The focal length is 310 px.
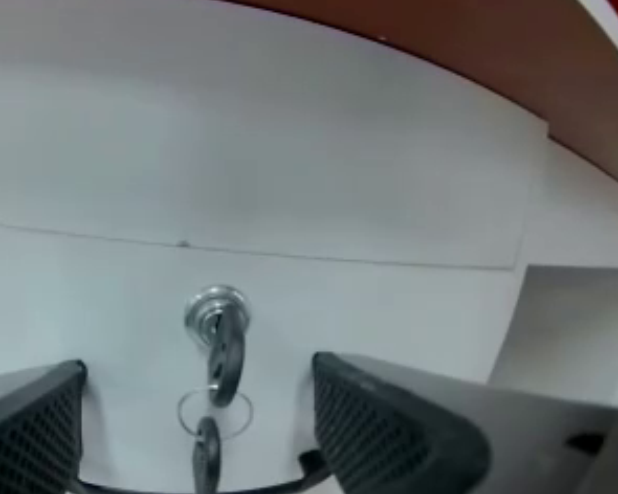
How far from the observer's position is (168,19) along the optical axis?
0.072 m

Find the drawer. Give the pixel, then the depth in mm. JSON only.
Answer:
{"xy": [5, 325], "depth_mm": 71}

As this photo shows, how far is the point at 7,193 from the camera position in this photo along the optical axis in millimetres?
62

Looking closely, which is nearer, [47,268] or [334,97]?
[47,268]

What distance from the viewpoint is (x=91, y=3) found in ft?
0.196

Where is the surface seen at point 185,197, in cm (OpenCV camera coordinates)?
(-3.5, -1.4, 8.7)

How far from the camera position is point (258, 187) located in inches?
3.79

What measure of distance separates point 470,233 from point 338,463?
0.351ft

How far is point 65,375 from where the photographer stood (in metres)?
0.064

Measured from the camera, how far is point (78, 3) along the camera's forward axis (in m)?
0.058

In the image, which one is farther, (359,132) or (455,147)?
(455,147)

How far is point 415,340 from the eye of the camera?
0.146 m

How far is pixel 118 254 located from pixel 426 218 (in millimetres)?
113

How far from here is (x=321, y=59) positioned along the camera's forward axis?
0.095 metres

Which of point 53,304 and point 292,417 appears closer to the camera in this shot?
point 53,304

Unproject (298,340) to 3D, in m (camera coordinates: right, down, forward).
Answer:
(-0.003, 0.034, 0.117)

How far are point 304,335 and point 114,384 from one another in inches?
2.72

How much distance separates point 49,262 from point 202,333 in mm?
56
